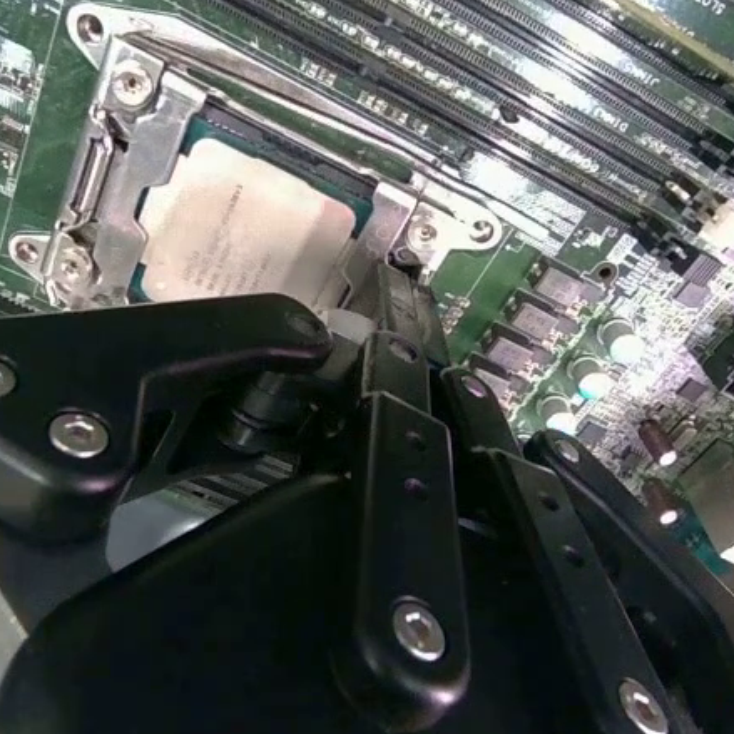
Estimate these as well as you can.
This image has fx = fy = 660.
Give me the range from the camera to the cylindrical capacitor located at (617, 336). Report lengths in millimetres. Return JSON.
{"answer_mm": 160}
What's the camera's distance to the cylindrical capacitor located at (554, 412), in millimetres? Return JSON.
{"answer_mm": 173}
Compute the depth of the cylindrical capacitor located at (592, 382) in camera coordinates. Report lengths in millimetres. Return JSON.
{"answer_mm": 166}
